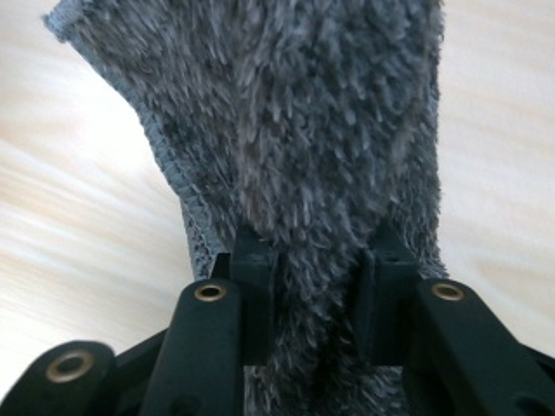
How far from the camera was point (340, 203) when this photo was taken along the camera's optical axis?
7.7 centimetres

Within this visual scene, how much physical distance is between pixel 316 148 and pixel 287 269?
0.027 m

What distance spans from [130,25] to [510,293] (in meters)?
0.188

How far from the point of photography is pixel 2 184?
0.179 metres

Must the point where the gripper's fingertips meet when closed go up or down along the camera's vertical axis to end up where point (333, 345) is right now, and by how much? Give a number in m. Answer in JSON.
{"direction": "down", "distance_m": 0.026}

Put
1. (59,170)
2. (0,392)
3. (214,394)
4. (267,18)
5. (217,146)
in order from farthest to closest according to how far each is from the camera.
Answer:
1. (59,170)
2. (0,392)
3. (217,146)
4. (267,18)
5. (214,394)

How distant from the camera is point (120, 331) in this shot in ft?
0.525

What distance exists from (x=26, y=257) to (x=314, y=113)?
0.523ft

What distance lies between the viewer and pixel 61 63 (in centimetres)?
20.5

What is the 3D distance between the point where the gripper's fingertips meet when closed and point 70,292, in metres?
0.116

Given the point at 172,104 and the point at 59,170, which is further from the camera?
the point at 59,170

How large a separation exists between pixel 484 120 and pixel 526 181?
0.129 feet

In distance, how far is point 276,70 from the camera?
6.9 cm

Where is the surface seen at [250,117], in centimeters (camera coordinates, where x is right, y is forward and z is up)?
(-0.5, 7.5, 1.8)

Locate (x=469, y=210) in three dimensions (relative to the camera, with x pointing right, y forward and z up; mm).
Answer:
(96, 189, -1)

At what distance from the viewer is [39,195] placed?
0.178 m

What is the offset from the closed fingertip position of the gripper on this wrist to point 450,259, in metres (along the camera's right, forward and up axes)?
(0.075, 0.068, -0.018)

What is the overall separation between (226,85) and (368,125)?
3.4 cm

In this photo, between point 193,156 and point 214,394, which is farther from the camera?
point 193,156

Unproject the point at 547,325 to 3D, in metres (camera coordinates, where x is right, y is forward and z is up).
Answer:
(0.123, 0.172, -0.053)

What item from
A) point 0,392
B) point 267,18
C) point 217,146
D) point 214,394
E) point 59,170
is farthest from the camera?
point 59,170

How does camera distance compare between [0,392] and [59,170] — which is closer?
[0,392]

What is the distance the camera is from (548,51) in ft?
0.751

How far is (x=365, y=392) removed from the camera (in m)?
0.091

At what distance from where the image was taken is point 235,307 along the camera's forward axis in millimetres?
65

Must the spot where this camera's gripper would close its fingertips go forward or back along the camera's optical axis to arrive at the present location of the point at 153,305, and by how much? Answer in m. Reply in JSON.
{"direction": "forward", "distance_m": 0.052}

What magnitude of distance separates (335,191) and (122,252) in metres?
0.129
